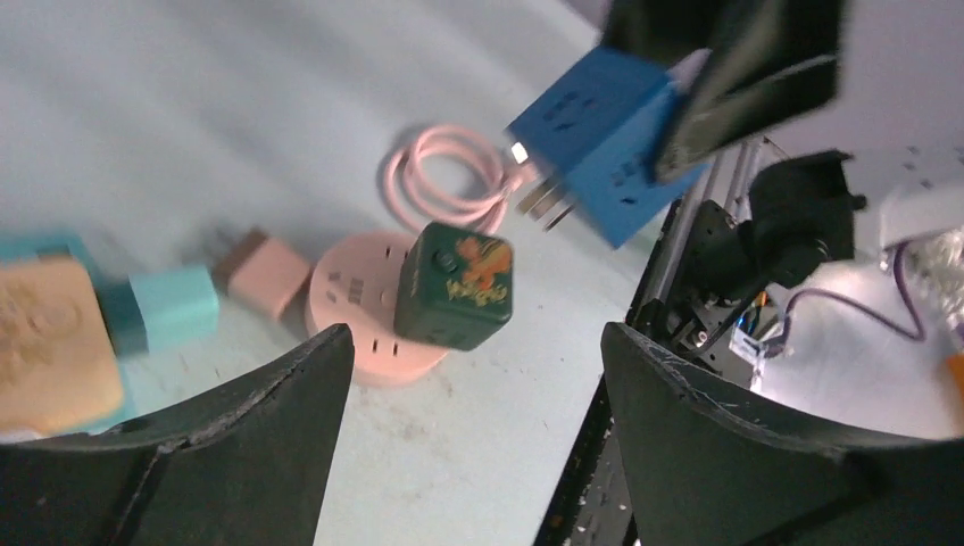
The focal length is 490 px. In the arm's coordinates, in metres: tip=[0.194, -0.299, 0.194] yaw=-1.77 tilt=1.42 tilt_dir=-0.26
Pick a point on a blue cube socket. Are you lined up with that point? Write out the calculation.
Blue cube socket: pixel (587, 130)
Going straight down, the gripper lands at: (372, 444)
Offset right in the picture: about 0.044 m
Offset up in the picture: about 0.091 m
Picture right, in the arm's axes = (cos(yaw), sin(yaw)) = (cos(-1.77), sin(-1.77)) = (-0.198, -0.980)
Picture up, in the arm's axes = (-sin(yaw), cos(yaw)) = (0.980, -0.198)
Move = offset right * picture right + offset up * picture up = 0.044 * (-0.198, -0.980) + 0.091 * (0.980, -0.198) = (0.080, -0.061) m
Goal = tip + move = (0.194, -0.299) + (0.080, -0.061) = (0.274, -0.360) m
Distance to move = sqrt(0.080^2 + (-0.061)^2) = 0.101 m
Lined up (within 0.02 m)? 0.101 >= 0.02, so no
